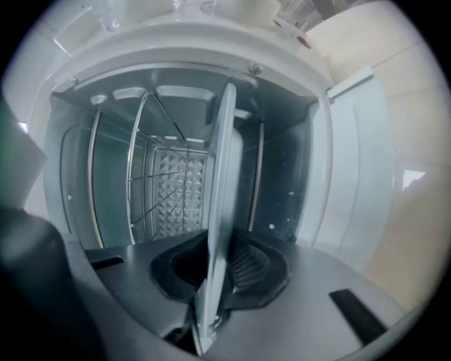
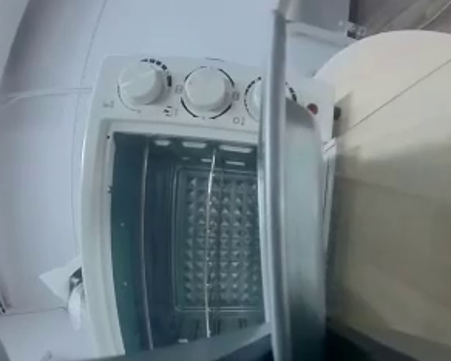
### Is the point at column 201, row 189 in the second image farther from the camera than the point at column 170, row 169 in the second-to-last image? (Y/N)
Y.

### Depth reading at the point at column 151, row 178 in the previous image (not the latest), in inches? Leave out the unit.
9.7

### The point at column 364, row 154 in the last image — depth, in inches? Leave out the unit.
7.7

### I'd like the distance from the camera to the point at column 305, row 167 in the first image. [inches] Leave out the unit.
2.5

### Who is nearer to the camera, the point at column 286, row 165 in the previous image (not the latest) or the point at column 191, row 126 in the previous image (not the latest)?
point at column 286, row 165 in the previous image (not the latest)

